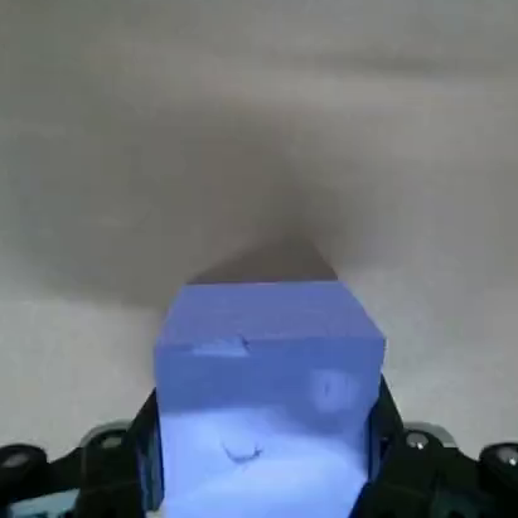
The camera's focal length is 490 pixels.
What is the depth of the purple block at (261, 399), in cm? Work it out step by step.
True size ≈ 5.5 cm
Opposite edges: (158, 399), (374, 399)
Size in pixels = 374 − 158 = 216 px
Depth = focal length × true size / size in pixels = 490 × 5.5 / 216 = 12.5 cm
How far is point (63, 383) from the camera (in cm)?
17.9
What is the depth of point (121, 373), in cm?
18.1
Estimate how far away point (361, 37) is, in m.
0.177
